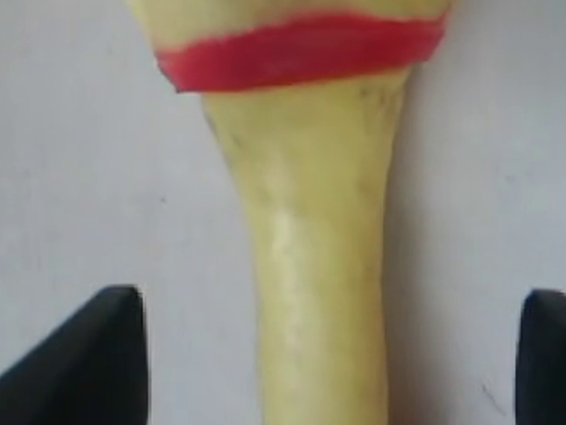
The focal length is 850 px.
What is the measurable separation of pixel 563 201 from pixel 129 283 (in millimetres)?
116

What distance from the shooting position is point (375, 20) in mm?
136

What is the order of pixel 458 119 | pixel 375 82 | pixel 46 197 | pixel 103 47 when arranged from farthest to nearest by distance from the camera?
pixel 46 197
pixel 103 47
pixel 458 119
pixel 375 82

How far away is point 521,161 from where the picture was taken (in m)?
0.18

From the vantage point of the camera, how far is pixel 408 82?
18.3 centimetres

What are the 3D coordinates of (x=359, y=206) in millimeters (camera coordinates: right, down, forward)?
(14, -1, 154)

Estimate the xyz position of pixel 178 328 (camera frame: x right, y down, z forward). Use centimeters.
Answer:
(-2.7, 3.0, 22.8)

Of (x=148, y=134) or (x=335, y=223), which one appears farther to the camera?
(x=148, y=134)

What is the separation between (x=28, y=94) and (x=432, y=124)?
11.3cm

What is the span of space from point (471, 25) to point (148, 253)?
10.4cm

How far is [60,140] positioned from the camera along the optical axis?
23.2 cm

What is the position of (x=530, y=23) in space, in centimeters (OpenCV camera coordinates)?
(5.0, -3.8, 16.9)

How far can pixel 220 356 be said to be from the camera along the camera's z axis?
0.737 feet

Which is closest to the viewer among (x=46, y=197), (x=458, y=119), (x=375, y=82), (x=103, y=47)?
(x=375, y=82)

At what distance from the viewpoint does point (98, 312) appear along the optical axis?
109 millimetres

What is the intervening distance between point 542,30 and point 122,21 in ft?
0.34

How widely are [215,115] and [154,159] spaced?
7.4cm

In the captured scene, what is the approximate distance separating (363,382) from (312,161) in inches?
1.84

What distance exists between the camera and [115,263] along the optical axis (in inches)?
9.18

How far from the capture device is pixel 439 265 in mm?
190

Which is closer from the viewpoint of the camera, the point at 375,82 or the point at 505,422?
the point at 375,82

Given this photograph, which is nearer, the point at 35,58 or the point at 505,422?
the point at 505,422

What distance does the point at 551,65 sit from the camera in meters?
0.17
